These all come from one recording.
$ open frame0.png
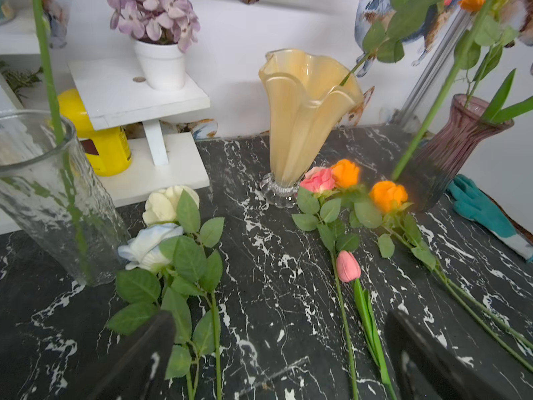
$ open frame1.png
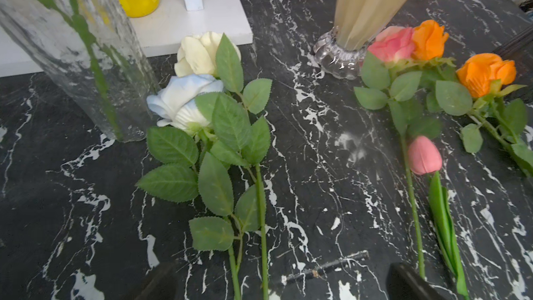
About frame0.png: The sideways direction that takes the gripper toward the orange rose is right.
